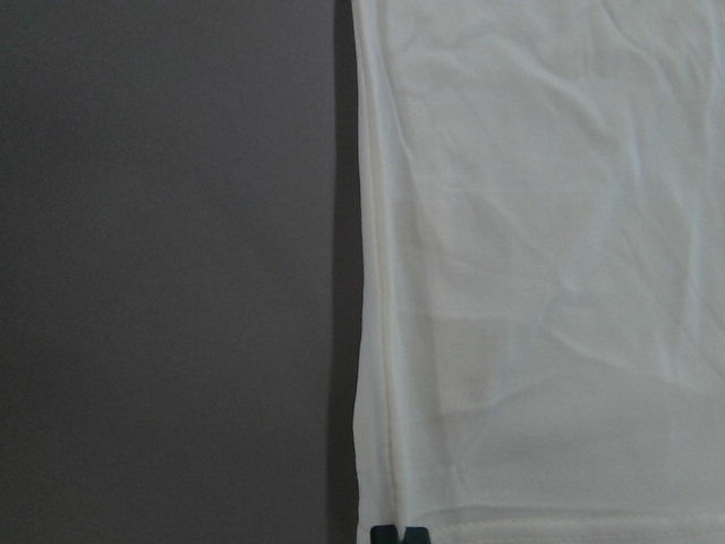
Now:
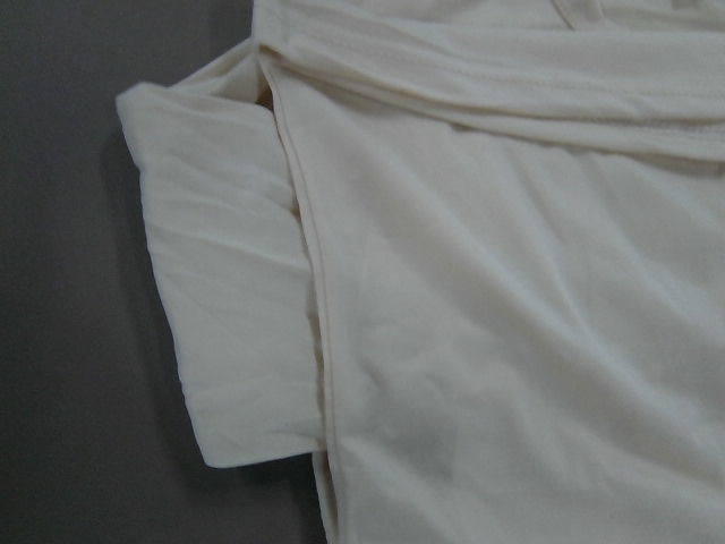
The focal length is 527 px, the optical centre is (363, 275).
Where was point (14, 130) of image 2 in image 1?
out of view
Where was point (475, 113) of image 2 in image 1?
out of view
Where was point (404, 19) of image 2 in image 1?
out of view
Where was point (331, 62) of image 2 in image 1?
out of view
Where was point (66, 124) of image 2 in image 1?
out of view
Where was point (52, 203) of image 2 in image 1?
out of view
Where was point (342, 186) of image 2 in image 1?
out of view
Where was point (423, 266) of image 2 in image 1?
out of view
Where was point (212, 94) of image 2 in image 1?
out of view
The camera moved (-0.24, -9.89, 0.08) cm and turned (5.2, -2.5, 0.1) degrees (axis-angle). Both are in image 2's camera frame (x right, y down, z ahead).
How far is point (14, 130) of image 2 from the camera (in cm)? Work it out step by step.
Match in image 1: out of view, so can't triangulate
Estimated depth ~ 19.9 cm
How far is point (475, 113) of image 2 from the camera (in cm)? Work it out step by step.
Match in image 1: out of view, so can't triangulate
Estimated depth ~ 22.9 cm
